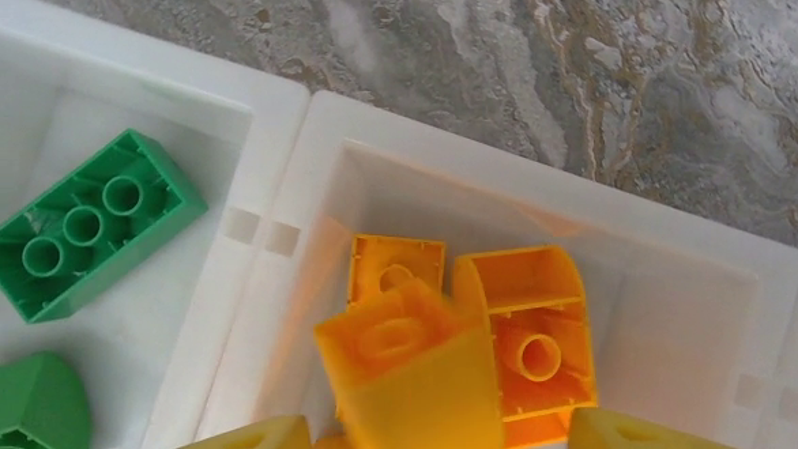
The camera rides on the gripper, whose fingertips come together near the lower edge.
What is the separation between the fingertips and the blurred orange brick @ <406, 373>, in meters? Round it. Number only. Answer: 0.03
